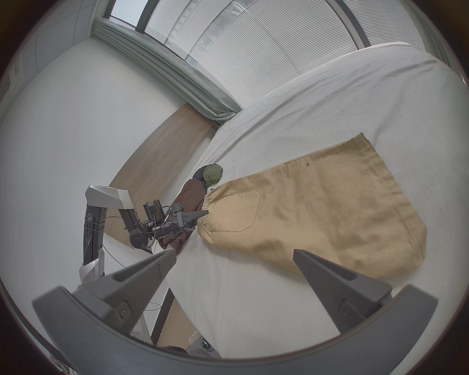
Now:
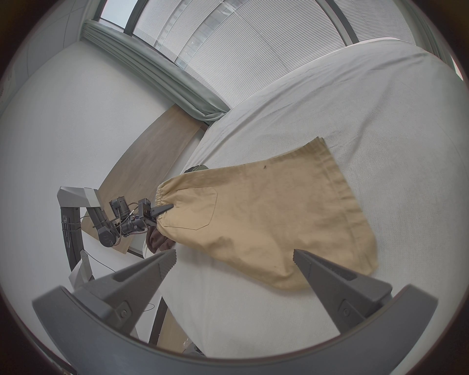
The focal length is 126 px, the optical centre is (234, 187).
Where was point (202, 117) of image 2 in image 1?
[213, 117]
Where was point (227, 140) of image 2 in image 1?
[240, 140]
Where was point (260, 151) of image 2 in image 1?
[276, 153]
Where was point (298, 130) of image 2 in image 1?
[314, 134]
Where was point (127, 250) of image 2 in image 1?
hidden
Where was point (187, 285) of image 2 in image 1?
[202, 282]
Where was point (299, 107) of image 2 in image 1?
[314, 110]
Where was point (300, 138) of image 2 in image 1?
[316, 142]
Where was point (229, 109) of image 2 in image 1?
[240, 109]
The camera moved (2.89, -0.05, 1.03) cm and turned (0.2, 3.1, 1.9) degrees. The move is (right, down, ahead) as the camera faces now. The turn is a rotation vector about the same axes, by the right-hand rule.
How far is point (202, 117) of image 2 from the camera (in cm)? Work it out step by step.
In image 1: (213, 117)
Lens distortion: too large to triangulate
Depth ~ 121.6 cm
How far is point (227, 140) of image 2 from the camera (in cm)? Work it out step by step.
In image 1: (240, 140)
Lens distortion: small
Without the rotation = (240, 140) rotated by (-0.2, -3.1, -1.9) degrees = (232, 140)
Shift in x = 232 - 227 = 5 px, too small to triangulate
Depth ~ 64.1 cm
